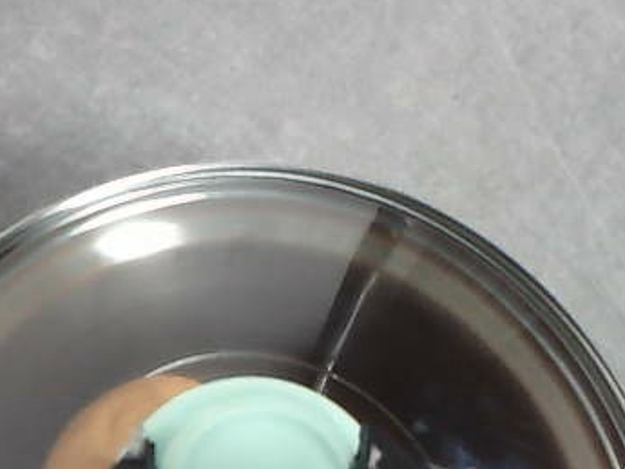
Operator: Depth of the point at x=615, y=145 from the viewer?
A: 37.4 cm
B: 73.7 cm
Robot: A: 37.4 cm
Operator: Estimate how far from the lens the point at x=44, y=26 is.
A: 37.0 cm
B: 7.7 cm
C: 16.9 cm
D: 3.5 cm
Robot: A: 37.0 cm
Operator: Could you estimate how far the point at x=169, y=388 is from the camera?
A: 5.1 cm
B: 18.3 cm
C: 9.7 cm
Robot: B: 18.3 cm
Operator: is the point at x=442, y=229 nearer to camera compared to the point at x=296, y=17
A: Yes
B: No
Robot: A: Yes
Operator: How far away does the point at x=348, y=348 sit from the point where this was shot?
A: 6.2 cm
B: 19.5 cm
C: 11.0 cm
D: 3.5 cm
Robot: B: 19.5 cm
